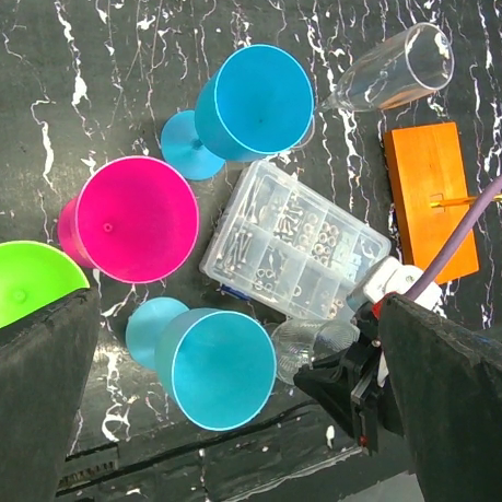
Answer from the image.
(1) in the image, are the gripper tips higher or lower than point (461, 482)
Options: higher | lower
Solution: higher
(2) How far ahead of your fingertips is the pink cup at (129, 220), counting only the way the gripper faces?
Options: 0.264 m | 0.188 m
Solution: 0.188 m
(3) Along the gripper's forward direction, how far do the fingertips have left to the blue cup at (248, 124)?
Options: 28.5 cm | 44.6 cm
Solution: 28.5 cm
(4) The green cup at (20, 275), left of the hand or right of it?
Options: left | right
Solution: left
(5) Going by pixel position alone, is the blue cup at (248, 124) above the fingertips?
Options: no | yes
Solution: yes
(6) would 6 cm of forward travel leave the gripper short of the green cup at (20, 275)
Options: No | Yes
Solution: Yes
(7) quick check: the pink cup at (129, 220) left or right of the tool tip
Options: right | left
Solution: left
